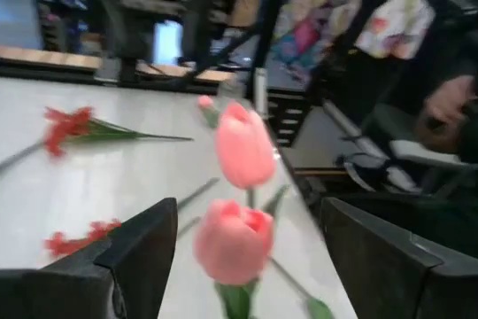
Please find the distance between the pink tulip at (244,149) and the gripper's fingertips. Use centimeters. Answer in JSON. Answer: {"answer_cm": 5.1}
